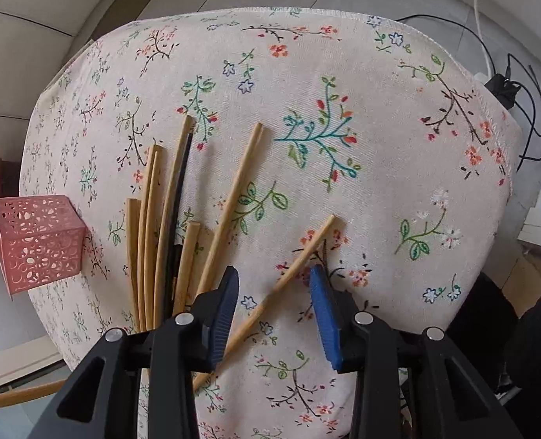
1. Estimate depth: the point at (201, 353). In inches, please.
around 3 in
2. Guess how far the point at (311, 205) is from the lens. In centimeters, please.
around 12 cm
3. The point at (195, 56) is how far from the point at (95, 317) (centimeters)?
around 28 cm
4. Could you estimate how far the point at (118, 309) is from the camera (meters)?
around 0.18 m
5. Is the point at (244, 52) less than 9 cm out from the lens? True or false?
false
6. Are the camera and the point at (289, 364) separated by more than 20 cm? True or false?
false
